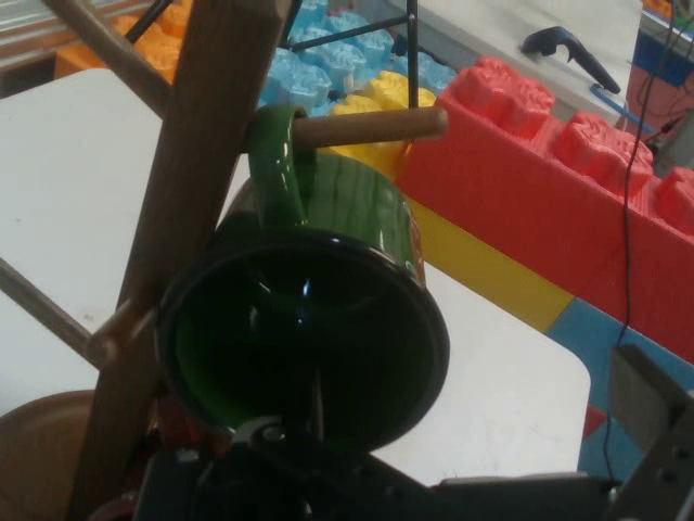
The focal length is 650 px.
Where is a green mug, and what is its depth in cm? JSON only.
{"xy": [307, 279], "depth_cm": 24.9}
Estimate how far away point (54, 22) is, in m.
0.84
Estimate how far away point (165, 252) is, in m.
0.22
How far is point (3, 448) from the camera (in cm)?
35.3
